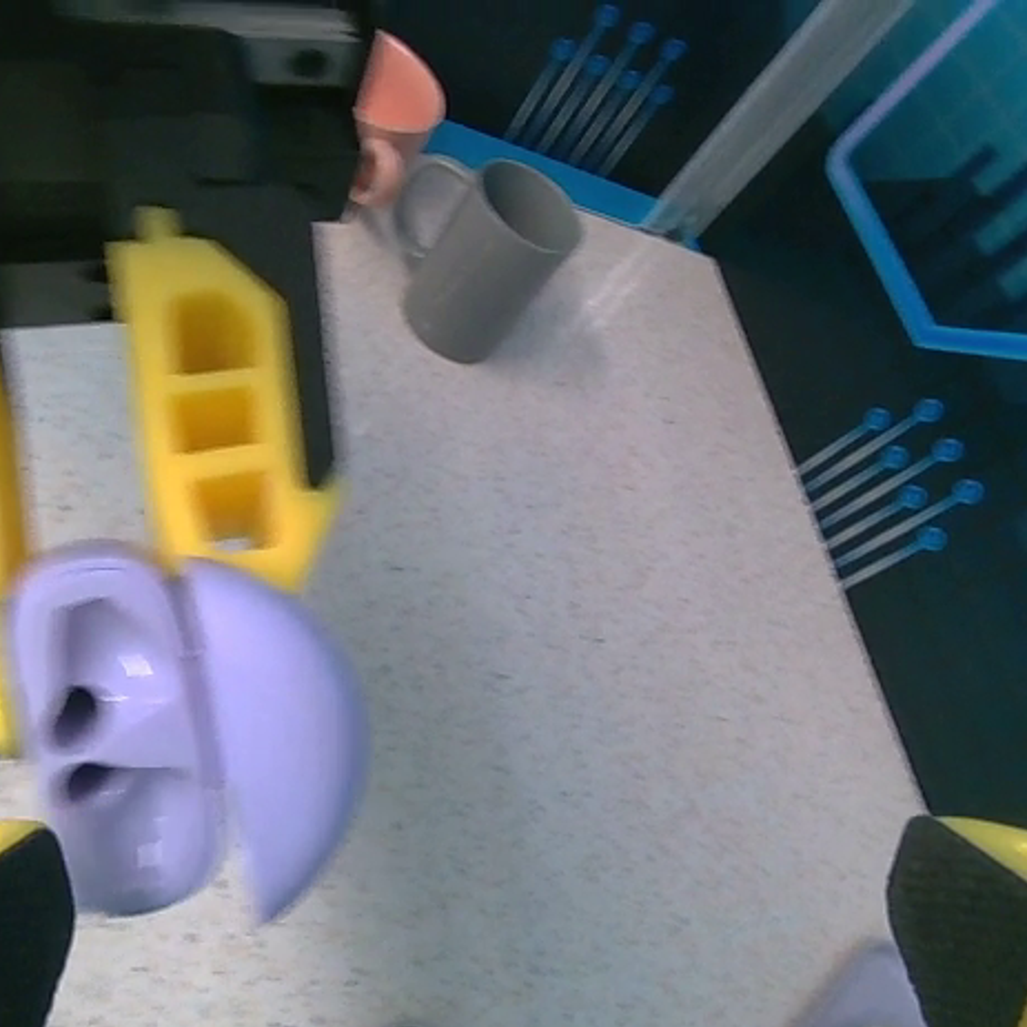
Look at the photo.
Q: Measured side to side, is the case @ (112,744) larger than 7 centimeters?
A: No.
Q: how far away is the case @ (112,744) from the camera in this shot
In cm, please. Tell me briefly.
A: The z-distance from the camera to the case @ (112,744) is 10.3 centimeters.
